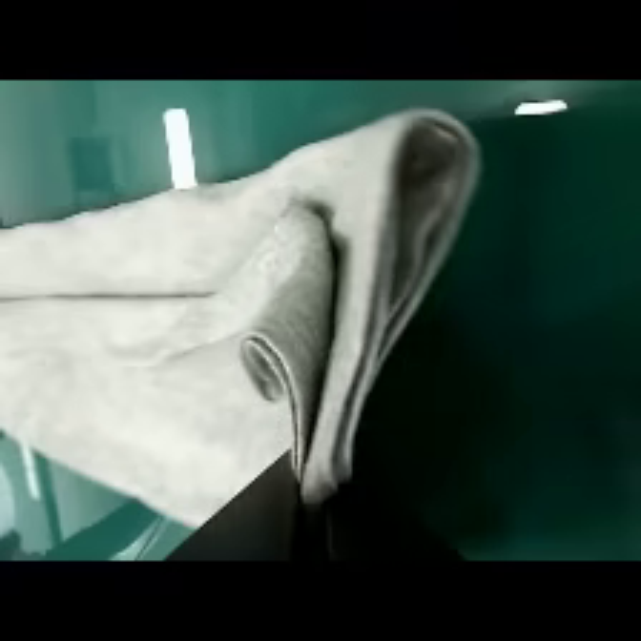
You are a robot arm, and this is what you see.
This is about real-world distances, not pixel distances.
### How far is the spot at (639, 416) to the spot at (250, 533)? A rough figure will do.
0.11 meters

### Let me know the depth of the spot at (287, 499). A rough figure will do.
0.13 meters

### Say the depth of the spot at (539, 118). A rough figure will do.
0.16 meters

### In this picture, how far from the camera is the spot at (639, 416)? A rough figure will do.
0.17 meters

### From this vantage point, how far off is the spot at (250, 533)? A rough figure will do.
0.11 meters

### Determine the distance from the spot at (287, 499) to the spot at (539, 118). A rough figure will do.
0.11 meters

